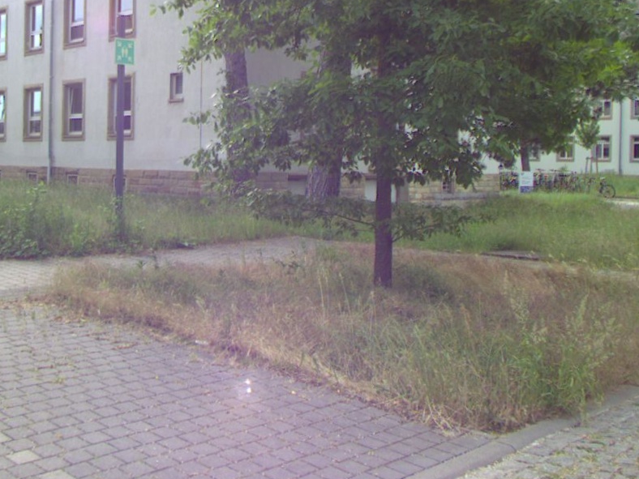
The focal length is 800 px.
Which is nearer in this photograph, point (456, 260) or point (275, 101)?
point (275, 101)

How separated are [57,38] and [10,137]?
16.8 feet

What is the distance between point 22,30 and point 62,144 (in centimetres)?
556

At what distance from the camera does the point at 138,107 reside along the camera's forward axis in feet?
87.1

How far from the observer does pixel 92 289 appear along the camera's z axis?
780 centimetres

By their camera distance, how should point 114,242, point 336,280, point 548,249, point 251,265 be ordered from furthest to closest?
1. point 548,249
2. point 114,242
3. point 251,265
4. point 336,280

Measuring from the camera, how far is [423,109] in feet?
24.3

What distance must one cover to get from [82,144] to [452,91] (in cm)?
2374

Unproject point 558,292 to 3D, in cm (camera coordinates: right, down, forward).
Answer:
(216, 45, 835)

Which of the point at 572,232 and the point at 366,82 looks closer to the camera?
the point at 366,82

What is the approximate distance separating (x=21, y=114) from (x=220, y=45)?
80.8ft

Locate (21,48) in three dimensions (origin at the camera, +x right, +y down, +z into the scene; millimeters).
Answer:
(-12099, -7527, 31072)

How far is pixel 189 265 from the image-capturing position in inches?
388

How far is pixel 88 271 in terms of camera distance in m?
8.57

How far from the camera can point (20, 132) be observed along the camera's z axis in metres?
31.4

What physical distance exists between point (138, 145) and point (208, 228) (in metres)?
13.9

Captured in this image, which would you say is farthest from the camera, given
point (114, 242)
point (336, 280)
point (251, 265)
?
point (114, 242)

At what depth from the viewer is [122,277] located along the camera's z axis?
8.49 meters

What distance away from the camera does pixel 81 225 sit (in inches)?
458

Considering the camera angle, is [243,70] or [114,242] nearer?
[114,242]

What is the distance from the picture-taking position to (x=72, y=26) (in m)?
29.7

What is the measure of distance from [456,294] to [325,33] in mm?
2915

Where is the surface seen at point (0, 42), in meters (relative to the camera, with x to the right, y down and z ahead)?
(-14.03, -8.38, 33.42)
